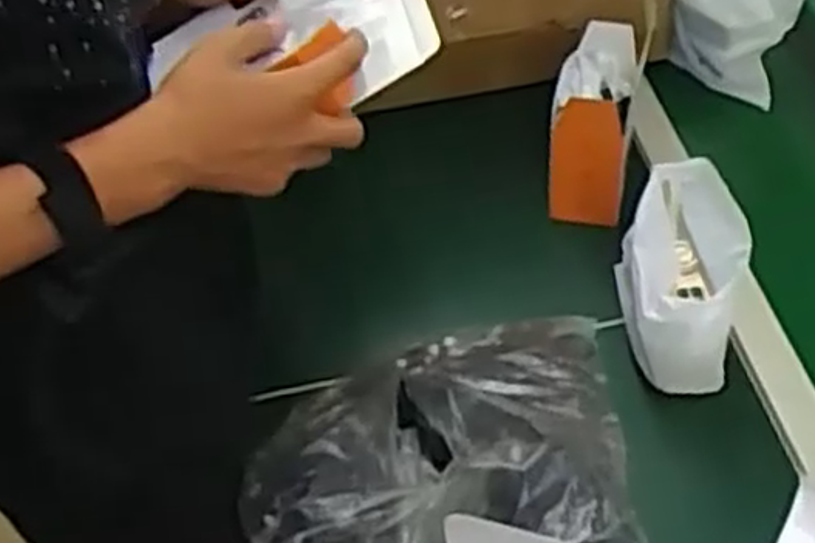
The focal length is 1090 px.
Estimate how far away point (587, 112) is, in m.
0.955
